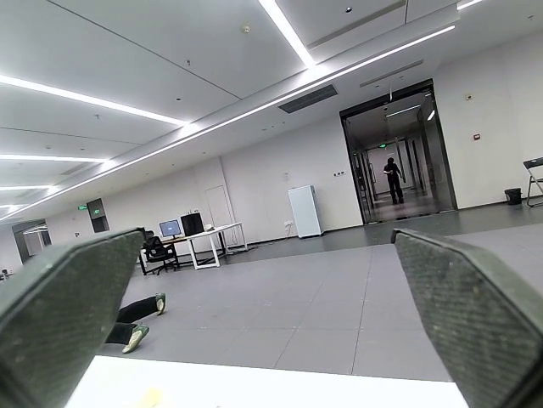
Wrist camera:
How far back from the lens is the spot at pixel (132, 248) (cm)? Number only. 8.7
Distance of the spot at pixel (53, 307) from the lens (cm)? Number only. 5.4
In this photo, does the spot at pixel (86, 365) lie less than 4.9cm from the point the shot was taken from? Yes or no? No
